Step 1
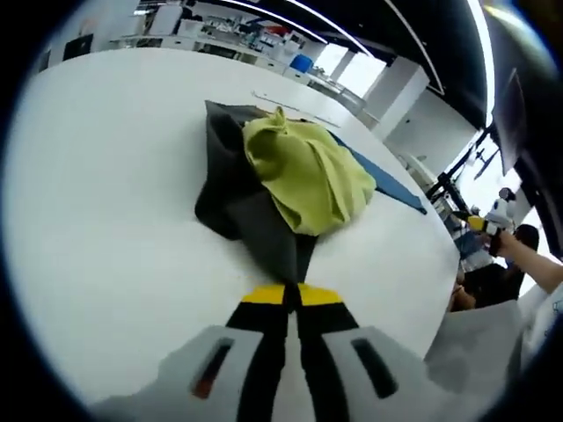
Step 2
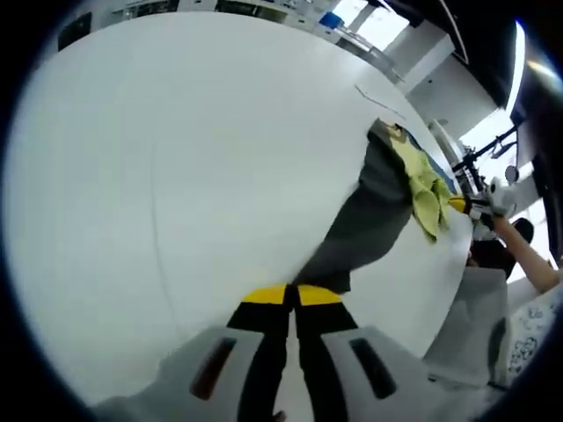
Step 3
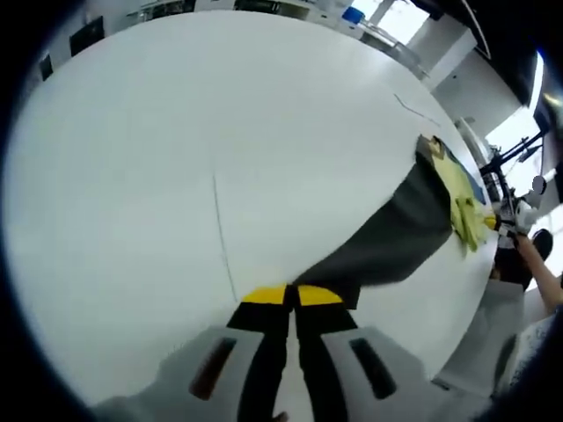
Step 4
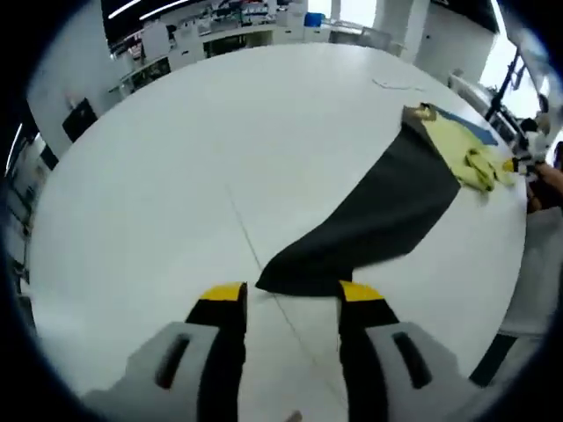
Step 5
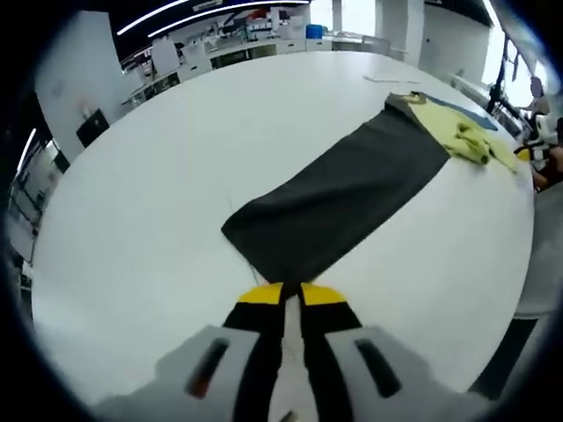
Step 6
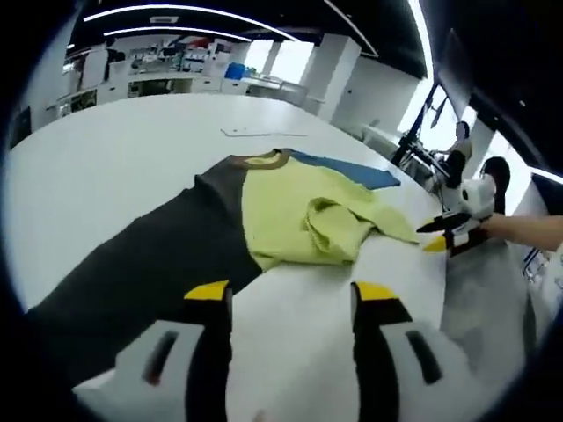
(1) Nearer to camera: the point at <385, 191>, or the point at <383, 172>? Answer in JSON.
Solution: {"result": "point at <385, 191>"}
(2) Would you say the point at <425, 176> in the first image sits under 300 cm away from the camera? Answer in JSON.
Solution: {"result": true}
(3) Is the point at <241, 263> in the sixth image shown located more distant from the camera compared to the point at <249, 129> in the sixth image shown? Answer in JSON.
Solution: {"result": false}
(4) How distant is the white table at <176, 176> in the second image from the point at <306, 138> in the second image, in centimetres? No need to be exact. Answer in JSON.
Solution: {"result_cm": 16}
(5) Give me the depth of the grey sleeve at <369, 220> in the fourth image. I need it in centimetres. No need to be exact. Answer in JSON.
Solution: {"result_cm": 19}
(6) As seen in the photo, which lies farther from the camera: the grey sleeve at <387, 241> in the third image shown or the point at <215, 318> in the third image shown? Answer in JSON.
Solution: {"result": "grey sleeve at <387, 241> in the third image shown"}
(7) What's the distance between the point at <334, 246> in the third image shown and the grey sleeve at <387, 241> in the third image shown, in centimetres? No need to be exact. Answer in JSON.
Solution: {"result_cm": 6}
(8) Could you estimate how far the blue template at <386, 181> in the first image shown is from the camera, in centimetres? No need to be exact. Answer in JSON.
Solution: {"result_cm": 42}
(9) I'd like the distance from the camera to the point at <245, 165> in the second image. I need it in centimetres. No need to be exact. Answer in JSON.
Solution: {"result_cm": 17}
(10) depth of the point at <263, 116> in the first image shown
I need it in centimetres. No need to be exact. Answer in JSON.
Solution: {"result_cm": 30}
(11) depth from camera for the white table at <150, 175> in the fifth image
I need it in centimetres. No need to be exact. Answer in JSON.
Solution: {"result_cm": 23}
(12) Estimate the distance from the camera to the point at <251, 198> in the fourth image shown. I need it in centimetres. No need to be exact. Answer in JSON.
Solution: {"result_cm": 21}
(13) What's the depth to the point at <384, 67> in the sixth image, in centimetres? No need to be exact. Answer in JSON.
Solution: {"result_cm": 351}
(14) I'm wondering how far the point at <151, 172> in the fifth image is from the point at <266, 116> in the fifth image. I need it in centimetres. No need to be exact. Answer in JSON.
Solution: {"result_cm": 22}
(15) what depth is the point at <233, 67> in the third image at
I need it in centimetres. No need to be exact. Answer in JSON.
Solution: {"result_cm": 22}
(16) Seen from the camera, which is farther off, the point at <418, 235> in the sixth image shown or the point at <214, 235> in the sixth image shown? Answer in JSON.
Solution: {"result": "point at <418, 235> in the sixth image shown"}
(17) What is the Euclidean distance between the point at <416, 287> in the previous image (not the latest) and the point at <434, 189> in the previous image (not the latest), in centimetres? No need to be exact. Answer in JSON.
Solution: {"result_cm": 13}
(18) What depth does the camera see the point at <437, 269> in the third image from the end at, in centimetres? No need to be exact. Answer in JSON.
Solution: {"result_cm": 16}
